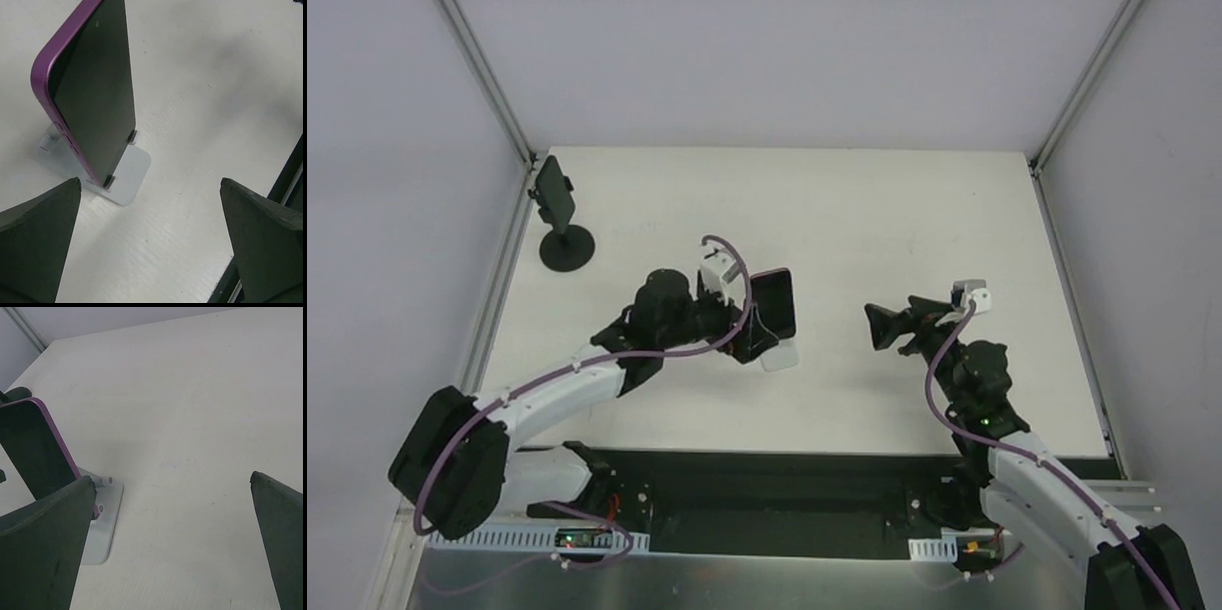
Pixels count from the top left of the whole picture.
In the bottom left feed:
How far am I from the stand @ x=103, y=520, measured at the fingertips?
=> 23.1 cm.
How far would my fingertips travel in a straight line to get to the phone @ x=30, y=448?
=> 19.4 cm.
